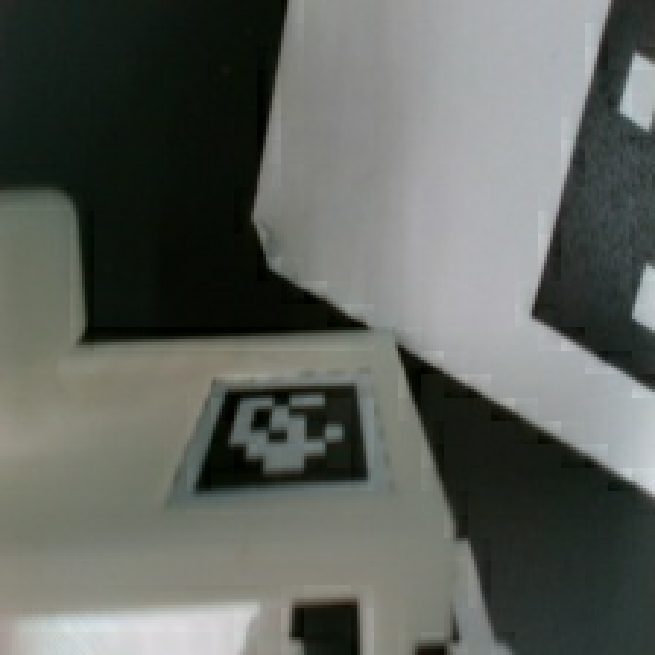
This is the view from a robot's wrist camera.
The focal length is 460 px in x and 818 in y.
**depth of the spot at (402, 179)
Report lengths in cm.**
8.5 centimetres.

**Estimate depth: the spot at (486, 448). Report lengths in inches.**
3.6 inches.

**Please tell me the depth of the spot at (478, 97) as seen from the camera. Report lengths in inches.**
3.3 inches.

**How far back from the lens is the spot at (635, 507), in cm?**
9.4 centimetres.

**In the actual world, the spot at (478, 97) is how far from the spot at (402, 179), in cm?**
1.6 centimetres.

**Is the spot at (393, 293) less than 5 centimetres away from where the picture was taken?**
No.

